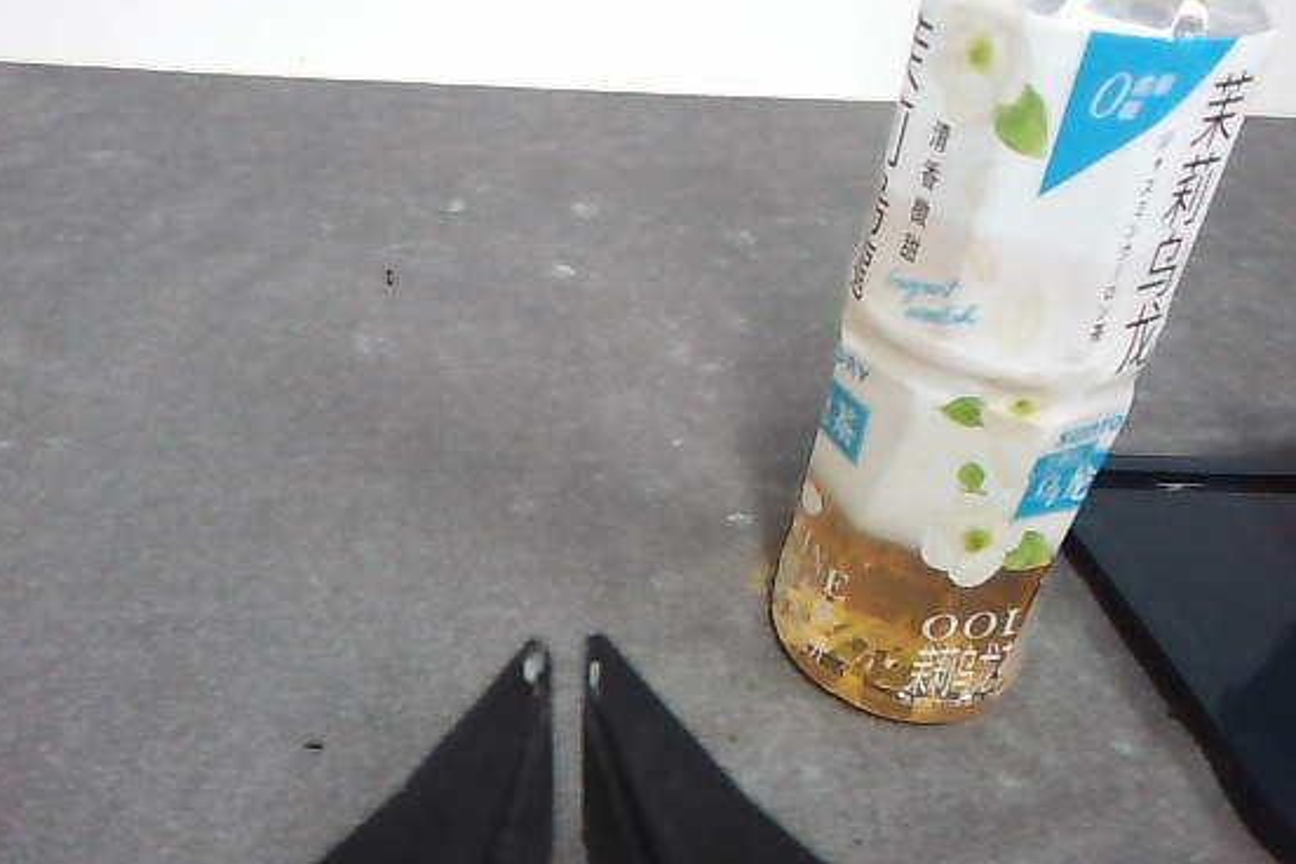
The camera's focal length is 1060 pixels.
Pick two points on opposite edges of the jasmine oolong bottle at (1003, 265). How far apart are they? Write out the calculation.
Real size ≈ 5.9 cm
Edges: (865, 224), (1166, 315)
Size in the image = sqrt((1166 - 865)^2 + (315 - 224)^2) = 314 px
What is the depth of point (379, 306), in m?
0.435
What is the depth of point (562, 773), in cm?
25.2
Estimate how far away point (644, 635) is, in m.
0.292
